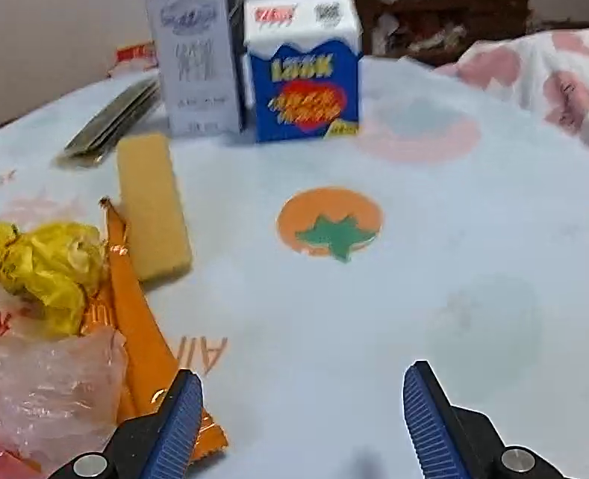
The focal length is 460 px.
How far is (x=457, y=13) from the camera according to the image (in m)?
1.953

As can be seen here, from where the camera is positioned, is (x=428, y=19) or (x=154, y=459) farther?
(x=428, y=19)

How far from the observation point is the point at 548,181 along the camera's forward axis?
255 millimetres

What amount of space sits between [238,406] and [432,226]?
13.6 cm

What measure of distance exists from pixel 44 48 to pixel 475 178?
204.5cm

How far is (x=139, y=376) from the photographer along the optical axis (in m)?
0.158

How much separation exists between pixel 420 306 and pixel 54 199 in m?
0.244

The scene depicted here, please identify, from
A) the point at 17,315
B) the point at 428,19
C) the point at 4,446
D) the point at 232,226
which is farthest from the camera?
the point at 428,19

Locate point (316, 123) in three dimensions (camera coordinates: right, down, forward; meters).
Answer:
(0.015, -0.080, 0.313)

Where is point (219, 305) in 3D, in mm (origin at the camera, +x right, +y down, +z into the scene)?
(-34, 30, 206)

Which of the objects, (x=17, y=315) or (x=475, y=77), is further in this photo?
(x=475, y=77)

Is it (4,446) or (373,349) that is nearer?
(4,446)

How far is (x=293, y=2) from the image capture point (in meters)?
0.282

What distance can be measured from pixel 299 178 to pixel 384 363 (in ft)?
0.455

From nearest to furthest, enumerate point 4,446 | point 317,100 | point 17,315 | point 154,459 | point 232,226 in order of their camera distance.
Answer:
point 154,459, point 4,446, point 17,315, point 232,226, point 317,100

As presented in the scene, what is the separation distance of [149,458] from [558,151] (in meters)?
0.309

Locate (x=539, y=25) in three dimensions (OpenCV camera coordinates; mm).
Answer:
(1562, -1394, 2427)

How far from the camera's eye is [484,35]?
81.42 inches

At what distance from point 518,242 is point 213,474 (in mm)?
181

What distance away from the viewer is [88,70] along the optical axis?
6.092ft

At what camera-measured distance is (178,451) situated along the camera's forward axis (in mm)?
93

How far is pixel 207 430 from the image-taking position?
149mm

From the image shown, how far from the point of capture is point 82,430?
0.436 feet
